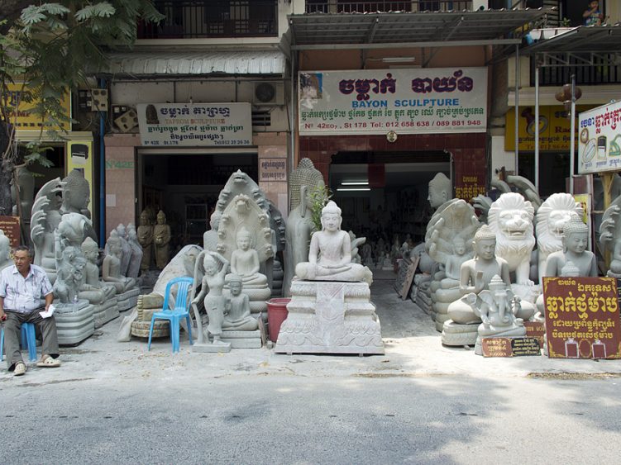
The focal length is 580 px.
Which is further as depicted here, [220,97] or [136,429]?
[220,97]

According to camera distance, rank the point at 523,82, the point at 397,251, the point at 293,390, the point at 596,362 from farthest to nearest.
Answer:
the point at 397,251 > the point at 523,82 > the point at 596,362 > the point at 293,390

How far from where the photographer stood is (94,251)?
8867 millimetres

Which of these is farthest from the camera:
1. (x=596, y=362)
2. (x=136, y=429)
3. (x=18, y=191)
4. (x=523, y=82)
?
(x=523, y=82)

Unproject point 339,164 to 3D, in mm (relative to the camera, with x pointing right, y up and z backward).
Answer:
(745, 1751, -15044)

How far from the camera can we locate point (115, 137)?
12534mm

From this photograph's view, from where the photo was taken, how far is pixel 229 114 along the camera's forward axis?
12.4 metres

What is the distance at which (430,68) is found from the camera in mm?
12147

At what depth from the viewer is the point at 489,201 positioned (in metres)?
10.0

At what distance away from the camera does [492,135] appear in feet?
40.4

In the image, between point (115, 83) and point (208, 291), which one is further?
point (115, 83)

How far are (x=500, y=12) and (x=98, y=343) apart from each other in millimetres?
8132

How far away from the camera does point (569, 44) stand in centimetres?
1050

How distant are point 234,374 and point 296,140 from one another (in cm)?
715

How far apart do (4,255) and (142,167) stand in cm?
646

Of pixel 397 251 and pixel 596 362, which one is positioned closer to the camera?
pixel 596 362

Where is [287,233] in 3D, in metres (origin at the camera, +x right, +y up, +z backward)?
(-0.39, -0.01, -9.78)

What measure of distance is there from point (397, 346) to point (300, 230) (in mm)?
2632

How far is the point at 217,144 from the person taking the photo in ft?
41.4

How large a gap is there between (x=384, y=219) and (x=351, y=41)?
7902 millimetres

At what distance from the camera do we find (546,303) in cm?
696

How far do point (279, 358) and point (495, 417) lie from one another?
108 inches

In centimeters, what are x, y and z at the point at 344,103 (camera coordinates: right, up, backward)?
(71, 272, -1230)
